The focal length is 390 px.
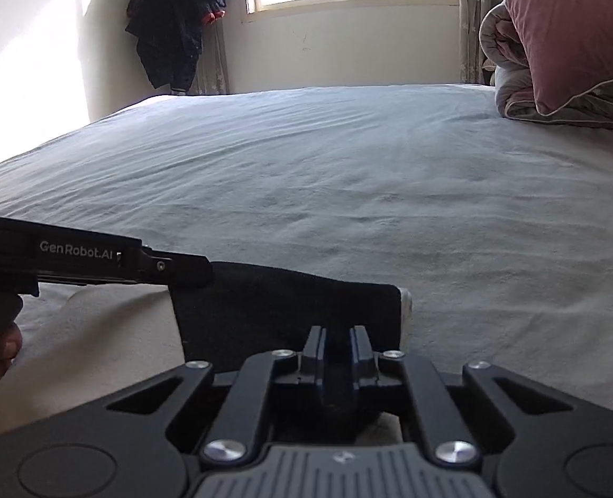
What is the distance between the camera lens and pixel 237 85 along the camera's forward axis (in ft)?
8.264

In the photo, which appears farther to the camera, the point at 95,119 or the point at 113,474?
the point at 95,119

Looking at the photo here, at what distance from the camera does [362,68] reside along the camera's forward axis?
2.206m

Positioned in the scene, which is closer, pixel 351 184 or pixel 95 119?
pixel 351 184

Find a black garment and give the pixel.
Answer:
[285, 310]

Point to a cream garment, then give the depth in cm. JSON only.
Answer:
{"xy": [100, 331], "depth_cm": 19.9}

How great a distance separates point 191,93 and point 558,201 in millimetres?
2557

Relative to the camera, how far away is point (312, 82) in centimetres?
235.0

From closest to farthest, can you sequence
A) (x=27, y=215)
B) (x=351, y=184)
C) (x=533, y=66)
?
(x=351, y=184) → (x=27, y=215) → (x=533, y=66)

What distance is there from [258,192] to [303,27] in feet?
7.290

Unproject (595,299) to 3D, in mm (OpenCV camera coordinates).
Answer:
(178, 33, 196)

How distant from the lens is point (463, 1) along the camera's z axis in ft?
5.575

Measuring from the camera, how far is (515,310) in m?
0.203

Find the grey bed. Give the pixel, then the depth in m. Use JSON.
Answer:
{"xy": [391, 188], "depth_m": 0.390}

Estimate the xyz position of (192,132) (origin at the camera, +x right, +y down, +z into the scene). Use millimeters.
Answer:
(-250, -249, 808)

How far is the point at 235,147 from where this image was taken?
62.6 centimetres

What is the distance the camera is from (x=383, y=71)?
2170 mm

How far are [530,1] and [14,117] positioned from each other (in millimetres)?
2108

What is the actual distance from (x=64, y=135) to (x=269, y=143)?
1.064 m

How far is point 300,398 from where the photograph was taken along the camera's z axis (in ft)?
0.313
